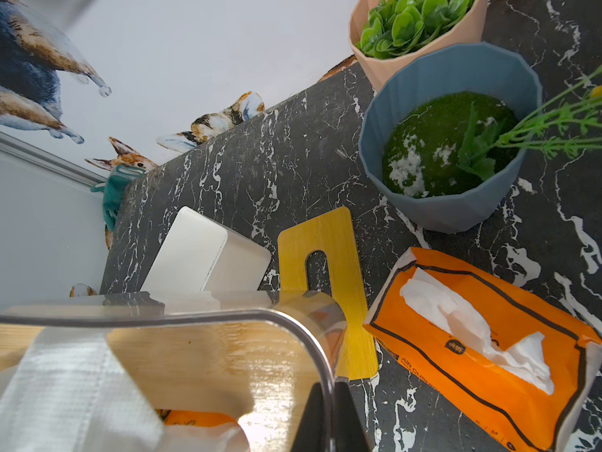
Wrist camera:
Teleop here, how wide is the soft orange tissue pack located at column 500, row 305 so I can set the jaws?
Somewhere near 10.2 centimeters.
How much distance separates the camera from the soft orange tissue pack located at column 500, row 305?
The soft orange tissue pack located at column 500, row 305 sits about 20.6 centimeters away.
